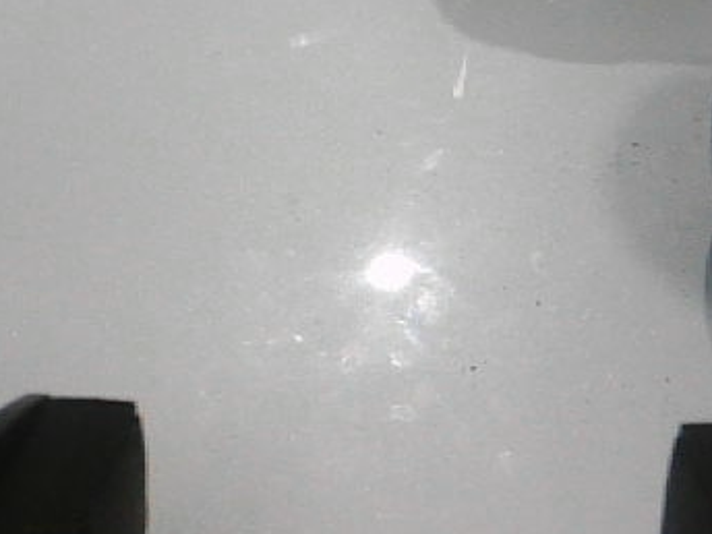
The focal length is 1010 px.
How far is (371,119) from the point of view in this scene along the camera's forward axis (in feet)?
1.454

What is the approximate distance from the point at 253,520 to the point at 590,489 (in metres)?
0.117

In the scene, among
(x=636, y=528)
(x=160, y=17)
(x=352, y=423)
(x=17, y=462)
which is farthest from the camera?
(x=160, y=17)

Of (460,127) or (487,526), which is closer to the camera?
(487,526)

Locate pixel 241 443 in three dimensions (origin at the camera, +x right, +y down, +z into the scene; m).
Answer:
(-0.041, 0.063, 0.369)

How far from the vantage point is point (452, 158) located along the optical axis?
0.430m

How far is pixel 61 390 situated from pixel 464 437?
0.150m

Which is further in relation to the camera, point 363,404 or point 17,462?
point 363,404

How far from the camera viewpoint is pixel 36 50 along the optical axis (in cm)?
47.5

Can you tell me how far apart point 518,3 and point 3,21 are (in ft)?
0.792

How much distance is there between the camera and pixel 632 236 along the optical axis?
1.327 feet

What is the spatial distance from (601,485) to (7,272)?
0.243 m

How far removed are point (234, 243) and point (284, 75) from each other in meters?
0.091

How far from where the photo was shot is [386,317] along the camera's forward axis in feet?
1.286

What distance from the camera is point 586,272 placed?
397 millimetres

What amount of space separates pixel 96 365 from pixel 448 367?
13.2 centimetres

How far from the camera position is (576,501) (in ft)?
1.149

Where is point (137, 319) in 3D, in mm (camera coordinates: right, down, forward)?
(-84, 20, 398)

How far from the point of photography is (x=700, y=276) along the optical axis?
393 millimetres

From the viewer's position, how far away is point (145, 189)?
43.0cm

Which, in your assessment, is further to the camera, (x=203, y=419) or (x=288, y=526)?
(x=203, y=419)

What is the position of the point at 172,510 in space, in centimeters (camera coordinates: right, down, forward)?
(-6.3, 8.4, 35.8)

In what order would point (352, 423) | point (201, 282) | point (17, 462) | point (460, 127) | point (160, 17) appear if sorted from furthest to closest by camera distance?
point (160, 17), point (460, 127), point (201, 282), point (352, 423), point (17, 462)
